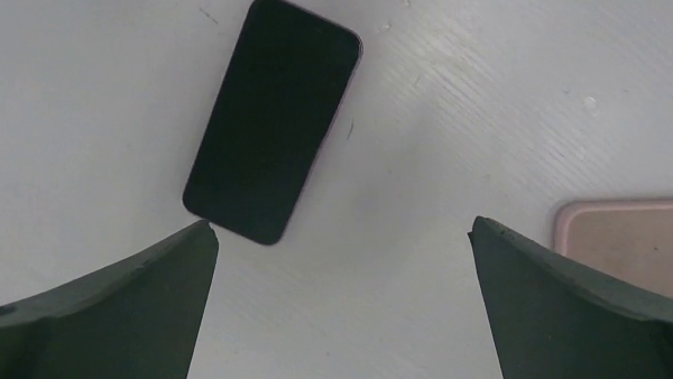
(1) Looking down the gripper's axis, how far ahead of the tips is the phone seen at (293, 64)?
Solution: The axial distance from the jaws to the phone seen at (293, 64) is 138 millimeters.
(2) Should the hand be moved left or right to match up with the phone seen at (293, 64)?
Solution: Relative to the end effector, the phone seen at (293, 64) falls on the left.
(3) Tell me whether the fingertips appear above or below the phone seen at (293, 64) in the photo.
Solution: The fingertips appear below the phone seen at (293, 64) in the photo.
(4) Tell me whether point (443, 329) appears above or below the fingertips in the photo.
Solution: Point (443, 329) appears below the fingertips in the photo.
